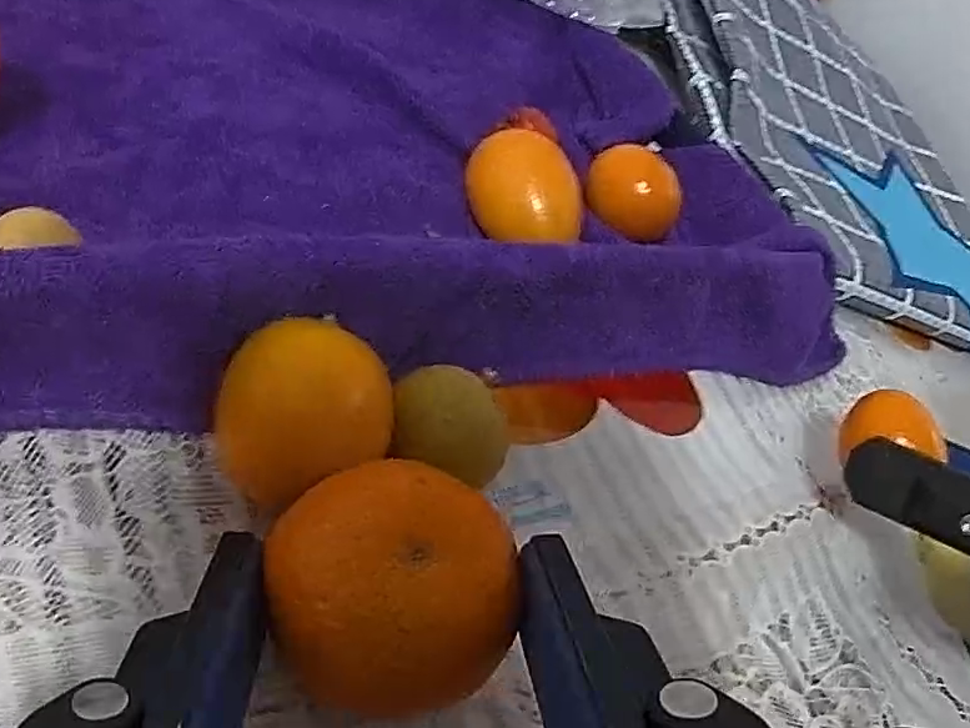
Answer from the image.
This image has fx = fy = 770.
The true width of the round orange at pixel (392,587) is 3.7 cm.
The round orange at pixel (392,587) is at a depth of 10.4 cm.
The distance between the lens and the purple towel is 22.2 cm.
